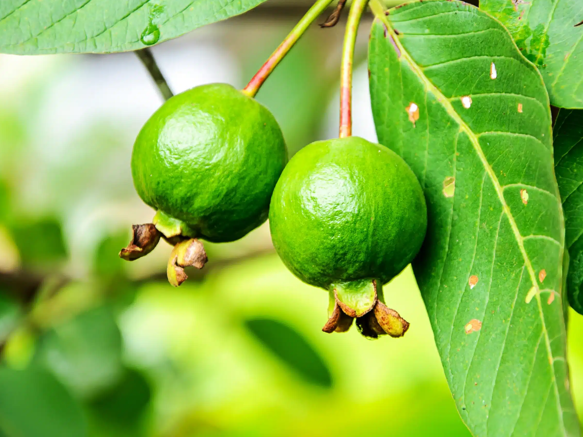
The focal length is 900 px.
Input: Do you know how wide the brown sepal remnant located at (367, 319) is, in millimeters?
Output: ~18 mm
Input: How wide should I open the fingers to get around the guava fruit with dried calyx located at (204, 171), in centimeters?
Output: ~3.3 cm
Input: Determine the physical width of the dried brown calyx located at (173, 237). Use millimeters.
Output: ~19 mm
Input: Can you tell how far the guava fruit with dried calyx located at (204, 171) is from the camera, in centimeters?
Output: ~20.1 cm
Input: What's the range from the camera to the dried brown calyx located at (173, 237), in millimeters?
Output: ~212 mm
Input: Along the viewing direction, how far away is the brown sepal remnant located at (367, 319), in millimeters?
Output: ~205 mm
